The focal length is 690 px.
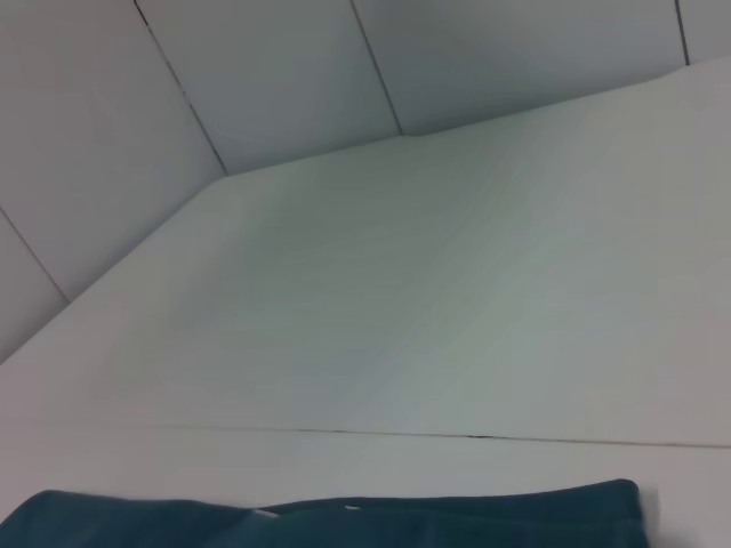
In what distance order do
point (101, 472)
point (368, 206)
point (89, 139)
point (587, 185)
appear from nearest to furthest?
1. point (101, 472)
2. point (587, 185)
3. point (368, 206)
4. point (89, 139)

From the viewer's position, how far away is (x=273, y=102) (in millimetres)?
1094

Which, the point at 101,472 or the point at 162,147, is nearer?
the point at 101,472

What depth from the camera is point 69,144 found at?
3.300 feet

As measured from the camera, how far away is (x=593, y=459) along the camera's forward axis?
394mm

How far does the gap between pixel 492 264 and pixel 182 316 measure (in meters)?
0.372

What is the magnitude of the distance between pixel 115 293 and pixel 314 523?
612mm

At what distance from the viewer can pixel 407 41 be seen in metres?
0.937

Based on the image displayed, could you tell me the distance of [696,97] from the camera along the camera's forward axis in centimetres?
73.7

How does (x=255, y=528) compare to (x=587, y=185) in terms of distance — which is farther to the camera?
(x=587, y=185)

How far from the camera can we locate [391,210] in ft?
2.658

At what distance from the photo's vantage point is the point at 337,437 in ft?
1.632

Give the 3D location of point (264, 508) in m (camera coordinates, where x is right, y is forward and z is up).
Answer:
(-0.072, 0.467, -0.156)

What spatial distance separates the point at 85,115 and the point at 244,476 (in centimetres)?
72.6

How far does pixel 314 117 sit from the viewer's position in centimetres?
107.5

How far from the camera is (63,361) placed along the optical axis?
0.823 metres

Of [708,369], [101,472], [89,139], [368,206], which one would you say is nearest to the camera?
[708,369]

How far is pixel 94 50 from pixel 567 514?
96.5 cm

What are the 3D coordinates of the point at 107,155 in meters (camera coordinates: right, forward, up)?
(-0.400, 1.058, 0.184)

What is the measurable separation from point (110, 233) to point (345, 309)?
0.563 metres

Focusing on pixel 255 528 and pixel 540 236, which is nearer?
pixel 255 528

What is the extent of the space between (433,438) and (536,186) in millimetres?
347

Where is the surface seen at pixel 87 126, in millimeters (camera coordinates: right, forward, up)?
(-419, 1030, 222)
